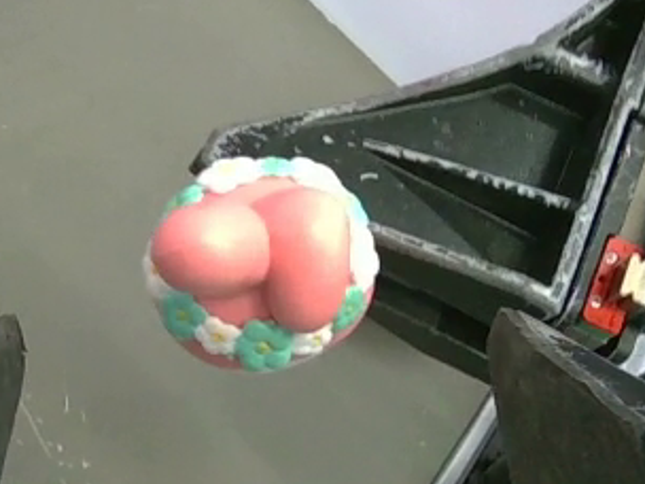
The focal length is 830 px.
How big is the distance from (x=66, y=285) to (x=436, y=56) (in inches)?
15.40

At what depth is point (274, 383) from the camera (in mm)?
458

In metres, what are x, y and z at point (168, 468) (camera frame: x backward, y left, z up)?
(-0.399, 0.075, -0.110)

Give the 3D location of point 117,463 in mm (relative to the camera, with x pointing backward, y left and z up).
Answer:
(-387, 97, -105)

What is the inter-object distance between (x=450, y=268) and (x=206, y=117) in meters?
0.394

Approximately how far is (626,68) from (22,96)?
374 mm

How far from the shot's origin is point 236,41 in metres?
0.597

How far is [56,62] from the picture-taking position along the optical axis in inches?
19.59

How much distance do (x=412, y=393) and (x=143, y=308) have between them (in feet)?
0.564

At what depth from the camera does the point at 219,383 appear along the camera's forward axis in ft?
1.443

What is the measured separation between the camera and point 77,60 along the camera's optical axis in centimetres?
50.8

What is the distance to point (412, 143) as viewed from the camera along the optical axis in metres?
0.190

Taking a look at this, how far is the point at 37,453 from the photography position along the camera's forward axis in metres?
0.369

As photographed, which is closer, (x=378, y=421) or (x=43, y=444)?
(x=43, y=444)

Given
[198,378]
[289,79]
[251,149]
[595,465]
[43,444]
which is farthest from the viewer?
[289,79]

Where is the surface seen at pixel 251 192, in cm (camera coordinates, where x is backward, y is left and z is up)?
(-14.6, 1.3, 0.9)

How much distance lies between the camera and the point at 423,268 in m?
0.173

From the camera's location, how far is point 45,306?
1.344 ft

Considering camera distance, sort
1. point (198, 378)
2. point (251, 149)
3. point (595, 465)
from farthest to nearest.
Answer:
point (198, 378) → point (251, 149) → point (595, 465)

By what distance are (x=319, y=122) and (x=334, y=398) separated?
30.9 cm

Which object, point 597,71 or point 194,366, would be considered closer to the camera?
point 597,71

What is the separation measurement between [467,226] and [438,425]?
33.7cm

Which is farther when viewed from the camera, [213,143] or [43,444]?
[43,444]
